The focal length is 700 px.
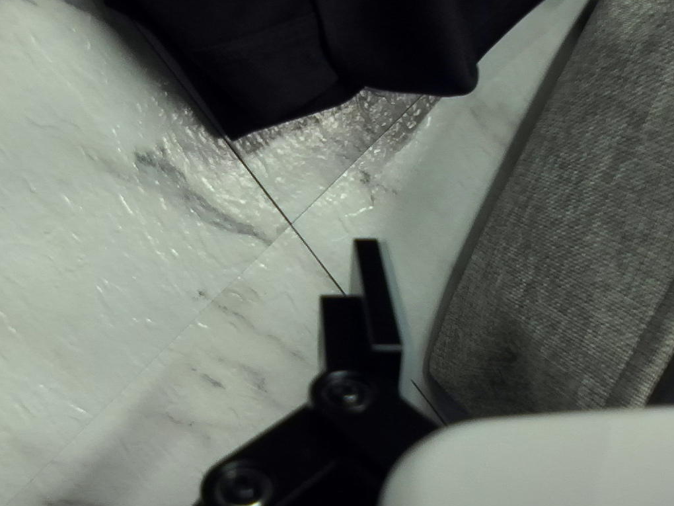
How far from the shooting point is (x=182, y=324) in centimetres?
28.8

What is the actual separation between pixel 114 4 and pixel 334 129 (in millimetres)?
106

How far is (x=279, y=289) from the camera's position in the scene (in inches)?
12.17

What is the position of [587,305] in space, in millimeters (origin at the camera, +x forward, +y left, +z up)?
(290, -101, -21)

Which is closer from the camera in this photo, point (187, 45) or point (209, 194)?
point (187, 45)

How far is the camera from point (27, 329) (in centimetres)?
25.4

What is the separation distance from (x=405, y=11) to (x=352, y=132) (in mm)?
64

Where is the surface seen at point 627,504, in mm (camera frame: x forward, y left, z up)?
(72, -29, -25)

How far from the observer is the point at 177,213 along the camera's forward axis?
275 millimetres

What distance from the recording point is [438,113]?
0.330 metres

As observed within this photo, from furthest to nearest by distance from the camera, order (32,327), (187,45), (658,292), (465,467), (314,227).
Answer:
1. (314,227)
2. (658,292)
3. (32,327)
4. (187,45)
5. (465,467)

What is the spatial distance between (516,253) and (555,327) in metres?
0.041

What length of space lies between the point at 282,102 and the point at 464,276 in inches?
5.64

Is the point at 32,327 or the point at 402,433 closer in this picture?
the point at 402,433

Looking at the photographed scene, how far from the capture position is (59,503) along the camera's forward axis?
10.98 inches

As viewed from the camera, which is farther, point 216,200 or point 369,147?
point 369,147

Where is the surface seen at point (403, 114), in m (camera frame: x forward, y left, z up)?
(0.320, -0.030, 0.063)

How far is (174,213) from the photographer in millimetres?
274

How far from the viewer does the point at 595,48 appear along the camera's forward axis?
0.332m

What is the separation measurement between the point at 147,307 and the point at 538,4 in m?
0.235

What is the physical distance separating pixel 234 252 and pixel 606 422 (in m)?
0.225

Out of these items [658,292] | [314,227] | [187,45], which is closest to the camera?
[187,45]

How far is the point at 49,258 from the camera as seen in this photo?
25.2cm
